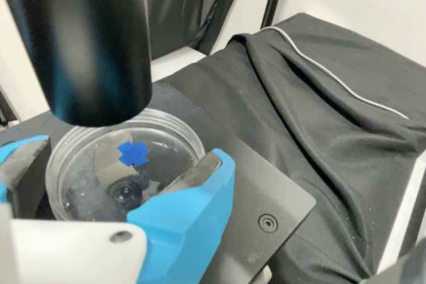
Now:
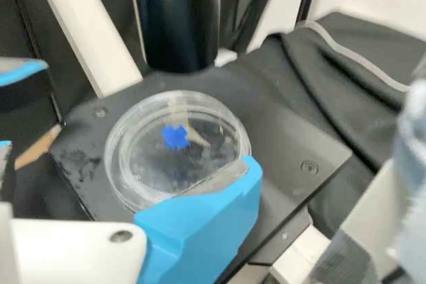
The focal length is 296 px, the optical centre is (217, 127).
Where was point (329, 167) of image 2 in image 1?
[290, 221]
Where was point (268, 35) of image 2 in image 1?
[233, 36]
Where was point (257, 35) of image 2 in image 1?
[223, 34]
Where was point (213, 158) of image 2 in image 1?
hidden
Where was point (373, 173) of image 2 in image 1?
[335, 194]
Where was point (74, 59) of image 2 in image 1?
hidden
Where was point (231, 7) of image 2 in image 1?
[196, 3]
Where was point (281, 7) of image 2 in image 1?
[248, 6]
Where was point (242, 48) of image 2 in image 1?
[206, 47]
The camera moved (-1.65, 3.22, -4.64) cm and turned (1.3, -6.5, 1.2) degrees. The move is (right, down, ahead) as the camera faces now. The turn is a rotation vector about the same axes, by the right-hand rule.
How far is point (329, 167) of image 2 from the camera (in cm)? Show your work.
Same point in image 1: (290, 221)
Lens distortion: small
Without the rotation = (290, 221) rotated by (-1.3, 6.5, -1.2) degrees = (330, 230)
Disparity in y = 230 - 167 = 63 px
Pixels from centre = 230 - 127 = 103 px
Depth = (focal length × move down - pixels from centre × move ahead) / disparity = (296 × 3.22 - 103 × (-4.64)) / 63 = (953.12 - (-477.92)) / 63 = 1431.04 / 63 = 22.7 cm
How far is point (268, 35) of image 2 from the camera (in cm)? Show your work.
Same point in image 1: (233, 36)
Lens distortion: small
Without the rotation = (233, 36) rotated by (-1.3, 6.5, -1.2) degrees = (265, 42)
Disparity in y = 42 - 35 = 7 px, too small to triangulate
Depth by eye ≈ 75.7 cm
